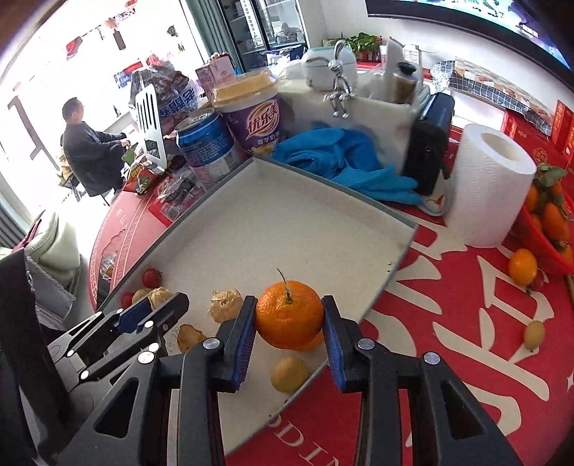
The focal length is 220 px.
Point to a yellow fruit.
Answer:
(533,335)

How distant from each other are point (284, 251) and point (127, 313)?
15.2cm

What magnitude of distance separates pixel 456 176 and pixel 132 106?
490 millimetres

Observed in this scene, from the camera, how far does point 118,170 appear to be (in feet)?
4.098

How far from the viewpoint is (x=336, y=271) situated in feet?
0.606

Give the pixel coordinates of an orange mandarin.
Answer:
[290,314]

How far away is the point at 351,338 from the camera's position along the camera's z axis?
8.2cm

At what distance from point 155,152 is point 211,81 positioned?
0.143 meters

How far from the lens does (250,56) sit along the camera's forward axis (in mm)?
1552

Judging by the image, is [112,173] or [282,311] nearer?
[282,311]

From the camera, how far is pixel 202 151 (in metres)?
0.215

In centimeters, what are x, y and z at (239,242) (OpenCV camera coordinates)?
(-5.2, -0.3, 22.6)

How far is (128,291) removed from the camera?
0.200 metres

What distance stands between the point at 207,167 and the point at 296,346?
213mm

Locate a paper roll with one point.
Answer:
[488, 186]

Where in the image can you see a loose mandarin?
(522,267)

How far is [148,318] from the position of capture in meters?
0.126

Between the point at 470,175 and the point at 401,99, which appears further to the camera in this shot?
the point at 401,99

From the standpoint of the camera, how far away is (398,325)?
149mm

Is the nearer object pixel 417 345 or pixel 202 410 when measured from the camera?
pixel 202 410

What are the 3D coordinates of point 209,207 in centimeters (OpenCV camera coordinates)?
(-9.3, -4.4, 24.4)
